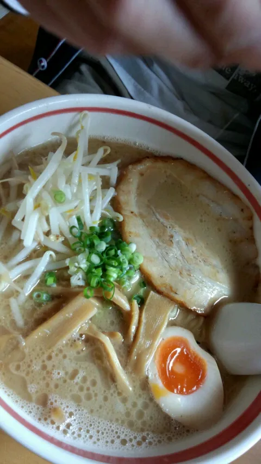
What width must the gripper clear to close on the orange egg yolk? (Unit: m) Answer: ~0.030 meters.
Based on this photo, what's the distance between the orange egg yolk at [180, 366] and the egg white at [196, 401]? (Unit: m) Answer: ~0.019 meters.
Tell me the actual length of the egg white. (Unit: m) Answer: ~0.053 meters.
How far off is the orange egg yolk from whoever took this picture? (Unit: m) Answer: ~0.280 meters.
How wide is the egg white, so I know how far to open the claw? (Unit: m) Answer: ~0.034 meters.
the soft-boiled egg half how wide
(Unit: m) Answer: ~0.035 meters.
depth of the soft-boiled egg half
(Unit: m) Answer: ~0.277 meters.
Can u tell how long the soft-boiled egg half is
(Unit: m) Answer: ~0.054 meters.
